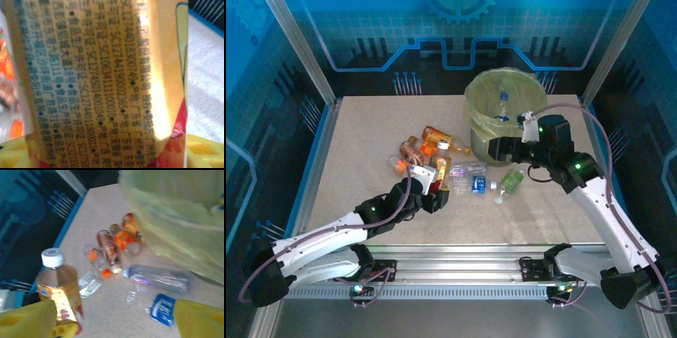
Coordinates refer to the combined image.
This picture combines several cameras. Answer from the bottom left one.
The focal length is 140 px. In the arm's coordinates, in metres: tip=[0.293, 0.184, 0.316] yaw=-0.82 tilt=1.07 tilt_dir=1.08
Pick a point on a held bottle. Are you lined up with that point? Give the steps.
Held bottle: pixel (57, 285)
Where the gripper would land if it went straight down: (180, 325)
Gap right in the picture ≈ -0.126 m
Gap up in the picture ≈ 0.048 m
Picture right, in the arm's axes = (cos(yaw), sin(yaw)) = (cos(-0.82), sin(-0.82)) = (0.682, -0.731)
Picture up, in the arm's axes = (-sin(yaw), cos(yaw)) = (0.731, 0.682)
Move = gap right × picture right + gap up × picture up = -0.126 × (0.682, -0.731) + 0.048 × (0.731, 0.682) = (-0.051, 0.125) m
New position = tip + move = (0.293, 0.184) + (-0.051, 0.125) = (0.242, 0.309) m
Distance to move = √((-0.051)² + 0.125²) = 0.135 m
Lined up (within 0.02 m)? 0.135 ≥ 0.02, so no
